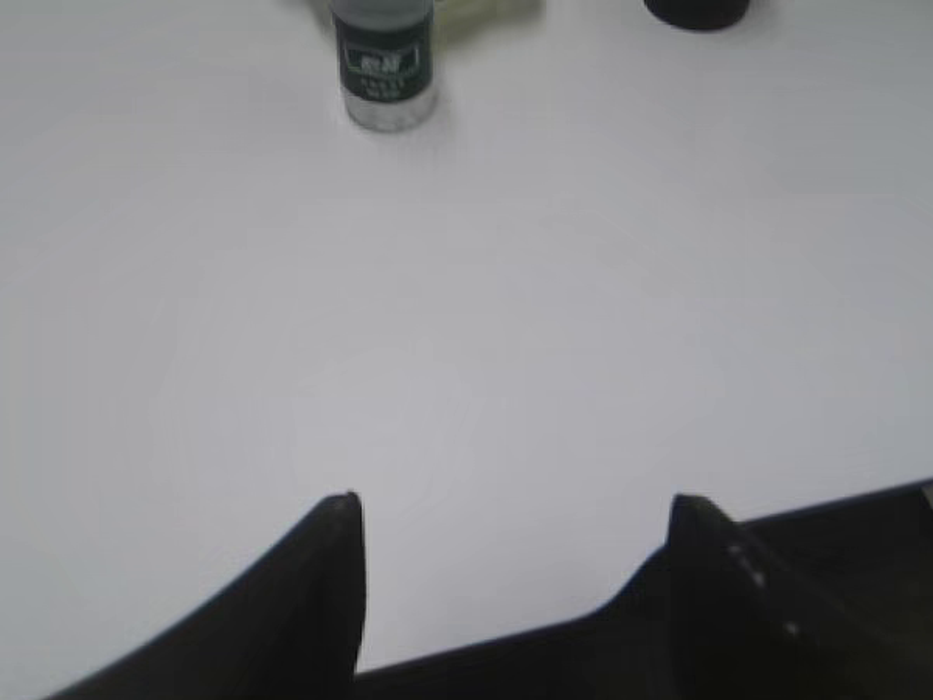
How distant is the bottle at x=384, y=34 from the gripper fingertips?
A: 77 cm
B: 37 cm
B
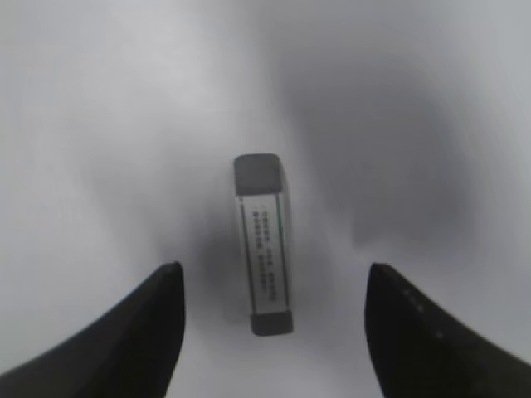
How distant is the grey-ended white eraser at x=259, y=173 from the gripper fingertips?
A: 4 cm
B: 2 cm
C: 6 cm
A
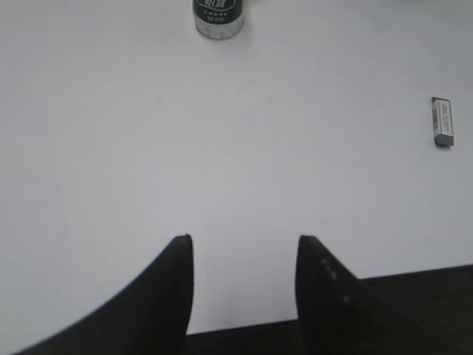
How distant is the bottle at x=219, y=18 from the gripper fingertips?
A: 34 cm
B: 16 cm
A
